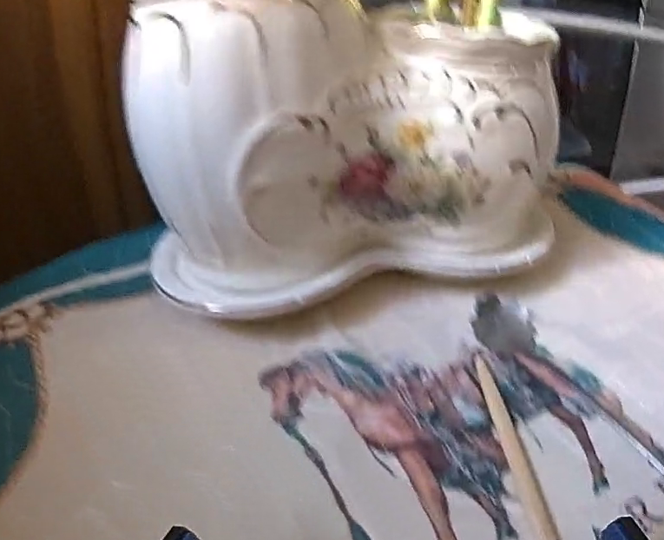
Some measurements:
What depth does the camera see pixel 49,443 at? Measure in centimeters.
17.5 cm
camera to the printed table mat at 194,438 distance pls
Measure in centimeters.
17.5 cm
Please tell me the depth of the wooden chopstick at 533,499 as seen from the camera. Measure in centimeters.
14.5 cm
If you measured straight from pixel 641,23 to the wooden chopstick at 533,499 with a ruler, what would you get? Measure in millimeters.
627 mm
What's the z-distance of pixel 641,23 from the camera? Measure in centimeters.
53.0 cm
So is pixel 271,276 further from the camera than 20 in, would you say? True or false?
false
